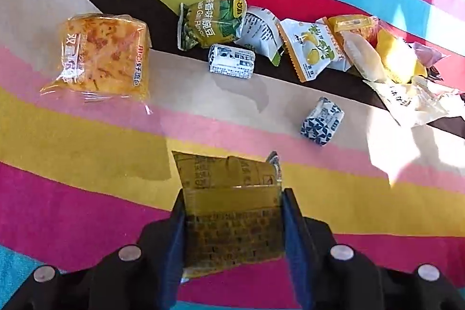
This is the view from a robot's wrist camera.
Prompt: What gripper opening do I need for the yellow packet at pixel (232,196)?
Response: about 3.5 cm

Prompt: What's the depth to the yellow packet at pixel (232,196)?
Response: about 10.5 cm

